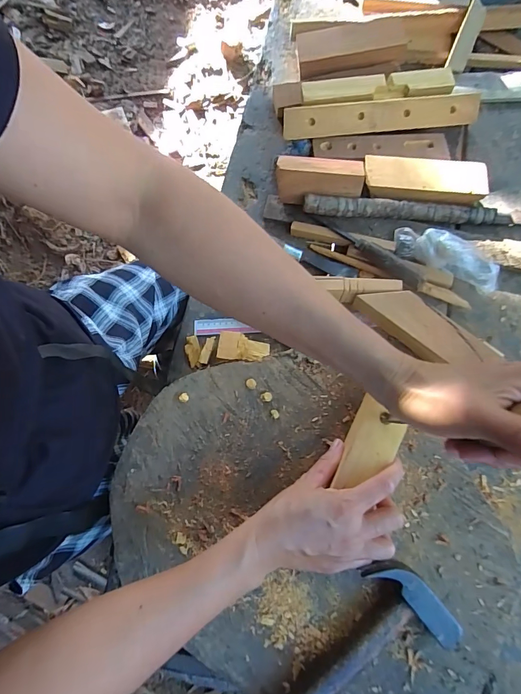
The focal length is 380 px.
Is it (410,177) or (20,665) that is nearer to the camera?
(20,665)

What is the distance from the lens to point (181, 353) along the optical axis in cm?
64.6

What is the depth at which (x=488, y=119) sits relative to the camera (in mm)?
745

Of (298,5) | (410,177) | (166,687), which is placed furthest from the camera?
(166,687)

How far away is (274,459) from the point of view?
15.88 inches

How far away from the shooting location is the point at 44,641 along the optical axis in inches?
10.00

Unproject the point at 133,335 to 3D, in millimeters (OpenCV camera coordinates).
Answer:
(-173, -15, 519)

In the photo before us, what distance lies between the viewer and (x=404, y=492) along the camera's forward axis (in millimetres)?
389

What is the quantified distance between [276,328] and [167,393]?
21.1 cm

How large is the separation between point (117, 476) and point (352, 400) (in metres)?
0.269

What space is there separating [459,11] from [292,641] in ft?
3.594

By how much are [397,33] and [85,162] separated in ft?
2.769

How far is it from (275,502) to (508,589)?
0.812 feet

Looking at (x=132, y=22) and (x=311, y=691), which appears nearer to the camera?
(x=311, y=691)

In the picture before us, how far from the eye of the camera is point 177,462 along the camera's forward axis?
16.00 inches

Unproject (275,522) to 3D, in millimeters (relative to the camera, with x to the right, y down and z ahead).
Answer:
(14, 155, 328)

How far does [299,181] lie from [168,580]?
616 mm

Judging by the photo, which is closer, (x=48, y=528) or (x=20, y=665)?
(x=20, y=665)

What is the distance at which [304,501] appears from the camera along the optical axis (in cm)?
33.8

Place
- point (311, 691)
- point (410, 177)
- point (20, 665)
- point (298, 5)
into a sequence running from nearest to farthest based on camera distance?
point (20, 665) → point (311, 691) → point (410, 177) → point (298, 5)

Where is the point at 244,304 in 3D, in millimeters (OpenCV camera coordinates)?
(-11, -28, 256)

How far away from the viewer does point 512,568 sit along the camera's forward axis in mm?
365

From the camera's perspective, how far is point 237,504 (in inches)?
15.50
